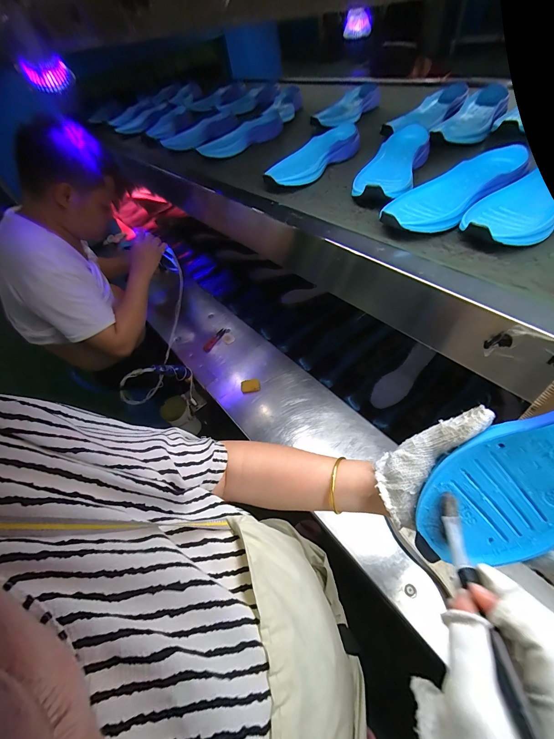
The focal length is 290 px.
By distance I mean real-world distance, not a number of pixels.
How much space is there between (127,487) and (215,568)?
0.282 ft

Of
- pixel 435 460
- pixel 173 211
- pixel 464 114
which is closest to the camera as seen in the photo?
pixel 435 460

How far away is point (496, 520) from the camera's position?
0.247 meters

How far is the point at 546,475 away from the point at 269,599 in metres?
0.226

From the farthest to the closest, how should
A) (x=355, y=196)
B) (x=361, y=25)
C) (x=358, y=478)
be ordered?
(x=361, y=25) > (x=355, y=196) > (x=358, y=478)

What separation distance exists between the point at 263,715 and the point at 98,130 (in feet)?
6.184

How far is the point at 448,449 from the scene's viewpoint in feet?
0.839

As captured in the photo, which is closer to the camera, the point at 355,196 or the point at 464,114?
the point at 355,196

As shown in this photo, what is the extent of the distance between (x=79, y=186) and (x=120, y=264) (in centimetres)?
39.7

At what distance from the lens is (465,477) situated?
0.255m

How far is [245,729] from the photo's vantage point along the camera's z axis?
0.483 feet

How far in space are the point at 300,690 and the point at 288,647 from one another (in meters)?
0.021

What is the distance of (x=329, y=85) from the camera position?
946 mm

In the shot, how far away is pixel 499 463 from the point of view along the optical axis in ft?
0.787

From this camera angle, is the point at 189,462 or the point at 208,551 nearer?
the point at 208,551

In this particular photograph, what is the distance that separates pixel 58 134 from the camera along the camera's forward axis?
27.61 inches

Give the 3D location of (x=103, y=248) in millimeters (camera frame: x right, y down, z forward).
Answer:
(-838, -583, 1423)

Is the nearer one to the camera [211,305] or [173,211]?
[211,305]

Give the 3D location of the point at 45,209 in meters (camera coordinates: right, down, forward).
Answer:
(-0.665, -0.459, 0.845)

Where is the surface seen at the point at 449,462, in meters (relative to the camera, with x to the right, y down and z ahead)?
(0.150, 0.081, 0.256)

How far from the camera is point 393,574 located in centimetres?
53.2

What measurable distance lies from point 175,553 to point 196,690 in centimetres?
6.6

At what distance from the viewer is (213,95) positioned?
119.4 centimetres
